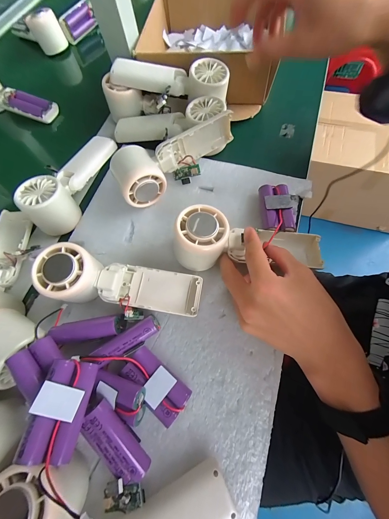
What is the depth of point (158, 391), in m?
0.202
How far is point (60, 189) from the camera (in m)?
0.279
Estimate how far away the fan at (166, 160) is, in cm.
29.3
